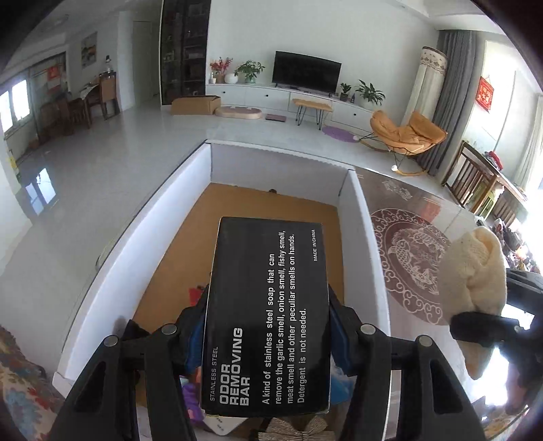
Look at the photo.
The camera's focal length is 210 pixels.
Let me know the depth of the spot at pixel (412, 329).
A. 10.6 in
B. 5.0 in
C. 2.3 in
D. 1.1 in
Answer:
A. 10.6 in
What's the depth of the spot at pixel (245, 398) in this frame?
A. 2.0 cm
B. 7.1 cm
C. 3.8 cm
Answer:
B. 7.1 cm
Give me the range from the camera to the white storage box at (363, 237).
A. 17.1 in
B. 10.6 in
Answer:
B. 10.6 in
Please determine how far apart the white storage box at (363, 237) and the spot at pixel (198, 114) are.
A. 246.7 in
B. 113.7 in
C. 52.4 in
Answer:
B. 113.7 in
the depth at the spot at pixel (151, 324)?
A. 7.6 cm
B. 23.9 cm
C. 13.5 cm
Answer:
B. 23.9 cm
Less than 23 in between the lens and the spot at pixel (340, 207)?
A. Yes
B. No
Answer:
A. Yes
